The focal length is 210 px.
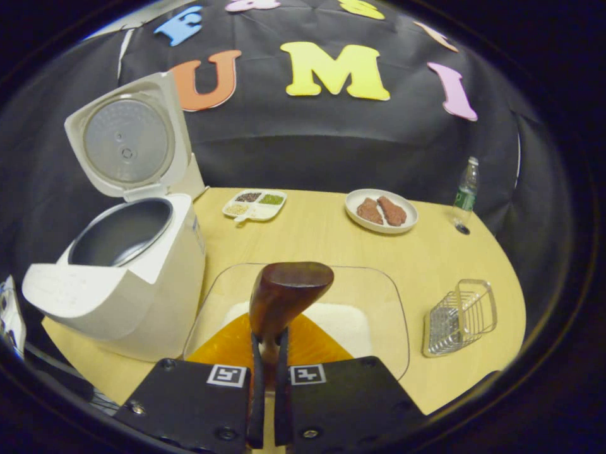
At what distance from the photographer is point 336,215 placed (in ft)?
1.759

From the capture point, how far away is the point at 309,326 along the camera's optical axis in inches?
4.57

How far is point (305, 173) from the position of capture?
70.2 cm

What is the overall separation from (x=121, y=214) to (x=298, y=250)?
36.6cm

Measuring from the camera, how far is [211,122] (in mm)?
599

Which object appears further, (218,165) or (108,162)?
(218,165)

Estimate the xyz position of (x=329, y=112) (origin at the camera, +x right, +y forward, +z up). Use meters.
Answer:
(0.108, 0.583, 0.436)

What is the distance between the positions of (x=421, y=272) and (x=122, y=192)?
0.619 metres

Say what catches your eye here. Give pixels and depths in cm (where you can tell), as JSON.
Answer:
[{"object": "bottle", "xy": [466, 189]}, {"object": "wooden spoon", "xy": [290, 290], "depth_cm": 7.6}, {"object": "wire chopstick holder", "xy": [461, 315]}, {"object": "cooker", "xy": [126, 277], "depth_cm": 10.9}, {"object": "plate", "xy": [382, 211], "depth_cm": 54.5}]

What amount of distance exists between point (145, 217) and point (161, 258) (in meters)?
0.186

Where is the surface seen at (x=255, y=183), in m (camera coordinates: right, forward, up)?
(-0.172, 0.732, 0.185)

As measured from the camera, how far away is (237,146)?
65.6cm

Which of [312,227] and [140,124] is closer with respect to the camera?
[140,124]

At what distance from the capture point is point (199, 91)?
1.710 ft

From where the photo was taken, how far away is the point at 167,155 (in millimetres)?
249

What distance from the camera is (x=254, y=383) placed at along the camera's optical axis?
5.9cm

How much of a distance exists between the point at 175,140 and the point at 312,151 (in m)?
0.501

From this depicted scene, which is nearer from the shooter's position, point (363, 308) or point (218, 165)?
point (363, 308)
